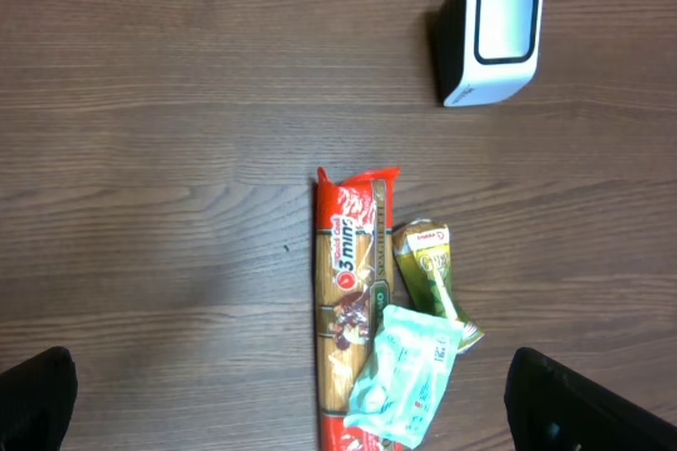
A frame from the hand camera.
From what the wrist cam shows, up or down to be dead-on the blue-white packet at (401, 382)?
down
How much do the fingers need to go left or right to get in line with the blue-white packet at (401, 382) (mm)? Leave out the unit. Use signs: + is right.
113
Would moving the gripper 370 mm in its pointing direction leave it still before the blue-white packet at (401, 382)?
no
